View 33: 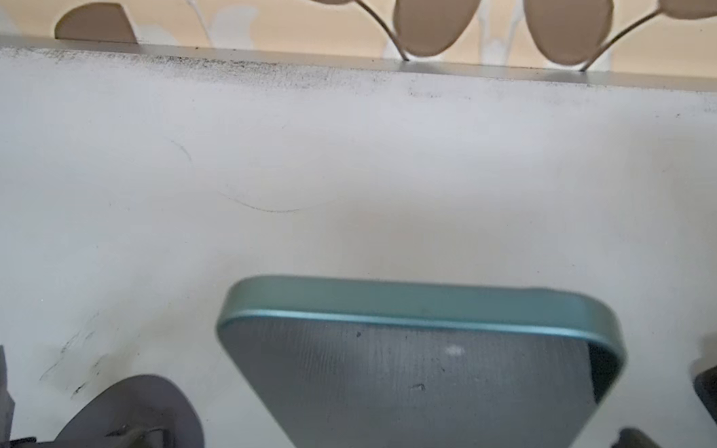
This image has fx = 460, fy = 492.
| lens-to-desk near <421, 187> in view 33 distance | 32.7 centimeters |
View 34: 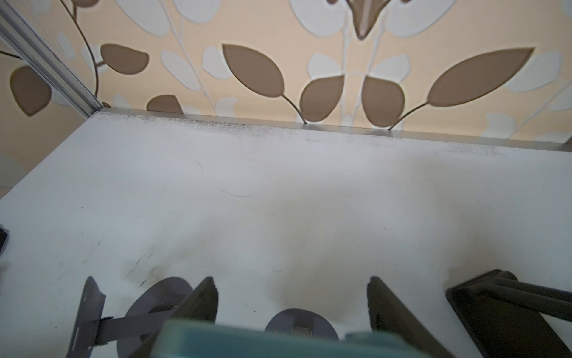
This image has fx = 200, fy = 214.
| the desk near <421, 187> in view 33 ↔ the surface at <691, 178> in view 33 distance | 18.9 centimeters |
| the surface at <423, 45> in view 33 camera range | 40.5 centimeters |
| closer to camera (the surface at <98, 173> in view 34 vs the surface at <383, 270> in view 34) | The surface at <383, 270> in view 34 |
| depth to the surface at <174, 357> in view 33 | 28.5 centimeters |
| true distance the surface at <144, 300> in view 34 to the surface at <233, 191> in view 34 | 15.6 centimeters |
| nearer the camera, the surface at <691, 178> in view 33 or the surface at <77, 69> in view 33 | The surface at <691, 178> in view 33 |
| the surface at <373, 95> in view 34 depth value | 33.7 centimeters |
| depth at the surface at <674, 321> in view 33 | 26.1 centimeters |
